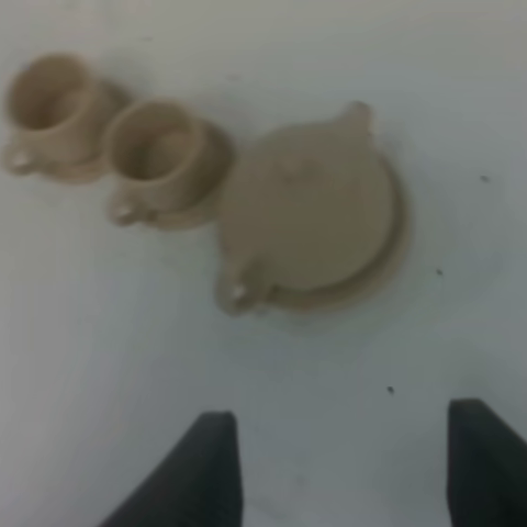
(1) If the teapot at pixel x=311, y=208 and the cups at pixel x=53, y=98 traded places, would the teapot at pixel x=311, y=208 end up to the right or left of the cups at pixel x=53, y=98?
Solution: Left
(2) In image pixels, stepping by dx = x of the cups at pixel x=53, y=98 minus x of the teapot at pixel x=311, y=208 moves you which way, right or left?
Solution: Left
